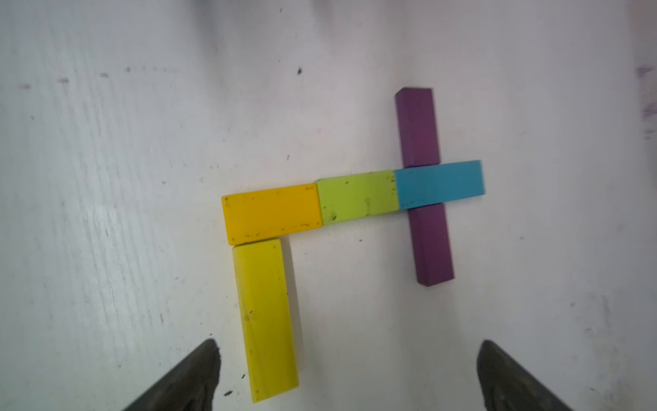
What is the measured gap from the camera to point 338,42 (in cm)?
21.1

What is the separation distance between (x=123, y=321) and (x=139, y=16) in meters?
0.174

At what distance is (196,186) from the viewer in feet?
0.566

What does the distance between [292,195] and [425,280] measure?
127 mm

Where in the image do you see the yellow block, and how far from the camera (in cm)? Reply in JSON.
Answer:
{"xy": [265, 317], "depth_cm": 16.7}

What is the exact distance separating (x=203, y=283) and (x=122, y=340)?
0.161 ft

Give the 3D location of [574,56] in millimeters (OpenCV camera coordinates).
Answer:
(325, -182, 321)

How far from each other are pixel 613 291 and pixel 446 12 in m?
0.391

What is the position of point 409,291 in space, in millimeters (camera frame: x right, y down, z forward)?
(71, 69, 217)

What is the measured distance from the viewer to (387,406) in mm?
204

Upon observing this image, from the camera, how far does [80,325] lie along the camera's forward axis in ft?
0.490

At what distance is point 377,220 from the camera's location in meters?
0.212

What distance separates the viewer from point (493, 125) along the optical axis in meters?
0.263

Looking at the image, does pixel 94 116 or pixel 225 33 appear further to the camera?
pixel 225 33

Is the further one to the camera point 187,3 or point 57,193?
point 187,3

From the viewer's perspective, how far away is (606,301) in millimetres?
311

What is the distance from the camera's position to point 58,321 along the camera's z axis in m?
0.147
